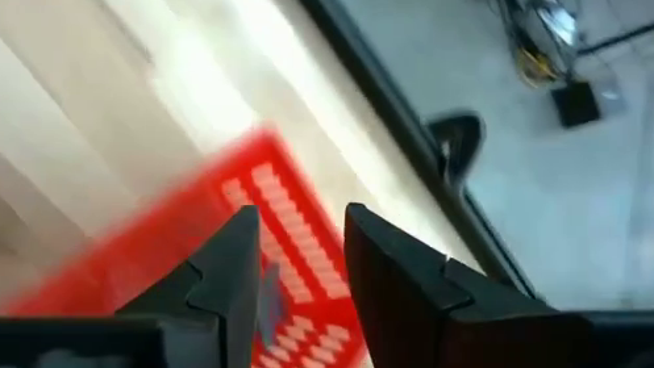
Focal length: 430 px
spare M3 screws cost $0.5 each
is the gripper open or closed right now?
It's open, with a gap between the fingers.
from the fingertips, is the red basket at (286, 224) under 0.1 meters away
No
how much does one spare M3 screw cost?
One spare M3 screw costs $0.5.
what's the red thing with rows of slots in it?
a plastic basket
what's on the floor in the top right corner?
cables and a small black box
